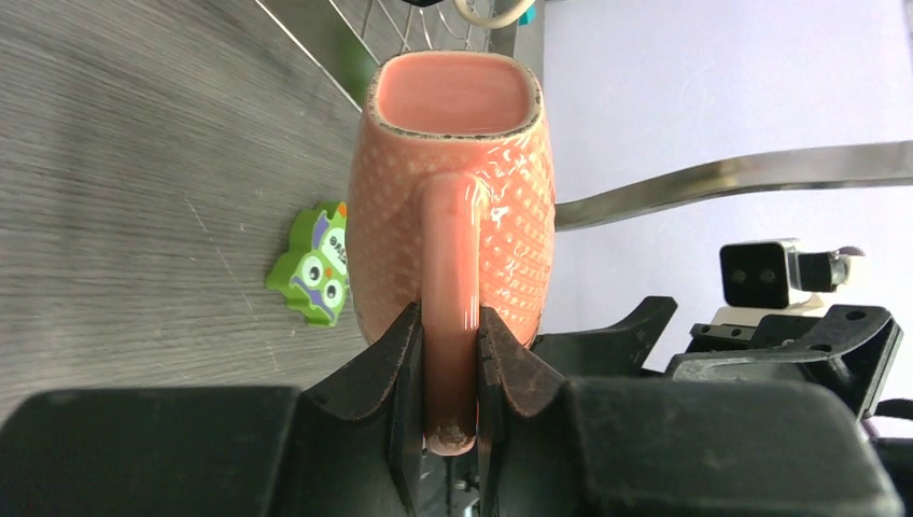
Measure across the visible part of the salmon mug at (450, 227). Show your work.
Physical size ~ 11.0 cm
Opposite edges: (450, 52), (450, 455)
Apparent size = 455 - 52 = 403 px
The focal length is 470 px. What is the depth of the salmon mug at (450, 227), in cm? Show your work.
Depth = focal length * physical size / apparent size = 470 * 11.0 / 403 = 12.8 cm
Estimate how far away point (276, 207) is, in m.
0.268
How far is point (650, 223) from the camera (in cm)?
78.9
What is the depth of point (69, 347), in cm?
17.4
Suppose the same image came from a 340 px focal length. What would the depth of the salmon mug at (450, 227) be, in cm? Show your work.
Depth = focal length * physical size / apparent size = 340 * 11.0 / 403 = 9.3 cm
